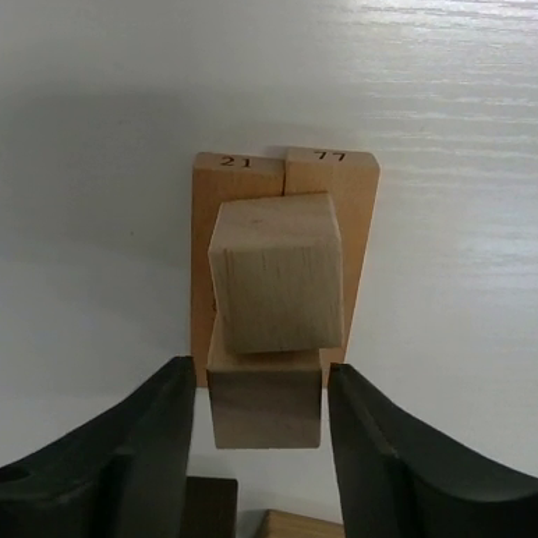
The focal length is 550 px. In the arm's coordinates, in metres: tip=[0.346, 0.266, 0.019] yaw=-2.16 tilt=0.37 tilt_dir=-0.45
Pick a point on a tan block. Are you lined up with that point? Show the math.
Tan block: at (262, 393)
Spot straight below the gripper: (257, 372)
Offset right in the image ≈ 0.002 m
Offset up in the image ≈ 0.000 m
Image right, in the arm's axes = (cos(yaw), sin(yaw)) = (cos(-2.16), sin(-2.16)) = (-0.556, -0.831)
Image up, in the arm's axes = (-sin(yaw), cos(yaw)) = (0.831, -0.556)
Move = offset right * image right + offset up * image up = 0.002 * (-0.556, -0.831) + 0.000 * (0.831, -0.556) = (-0.001, -0.002) m
Target = tip + move = (0.346, 0.266) + (-0.001, -0.002) = (0.345, 0.264) m
Length of the move = sqrt((-0.001)^2 + (-0.002)^2) = 0.002 m
Lined up (within 0.02 m)? 0.002 < 0.02, so yes
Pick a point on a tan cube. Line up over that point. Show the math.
Tan cube: at (275, 251)
Spot straight below the gripper: (257, 372)
Offset right in the image ≈ 0.005 m
Offset up in the image ≈ 0.039 m
Image right, in the arm's axes = (cos(yaw), sin(yaw)) = (cos(-2.16), sin(-2.16)) = (-0.556, -0.831)
Image up, in the arm's axes = (-sin(yaw), cos(yaw)) = (0.831, -0.556)
Move = offset right * image right + offset up * image up = 0.005 * (-0.556, -0.831) + 0.039 * (0.831, -0.556) = (0.030, -0.026) m
Target = tip + move = (0.346, 0.266) + (0.030, -0.026) = (0.376, 0.240) m
Length of the move = sqrt(0.030^2 + (-0.026)^2) = 0.040 m
Already lined up (within 0.02 m)? 0.040 >= 0.02, so no
